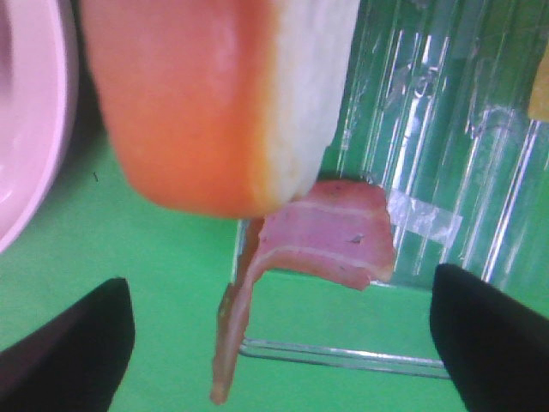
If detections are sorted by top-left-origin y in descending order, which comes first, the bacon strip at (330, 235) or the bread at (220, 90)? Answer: the bacon strip
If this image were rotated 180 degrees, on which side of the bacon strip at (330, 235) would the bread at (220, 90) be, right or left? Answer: right
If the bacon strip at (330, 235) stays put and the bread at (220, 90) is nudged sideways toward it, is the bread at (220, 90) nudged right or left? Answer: right
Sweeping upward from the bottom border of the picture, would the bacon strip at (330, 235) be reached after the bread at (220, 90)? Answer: no
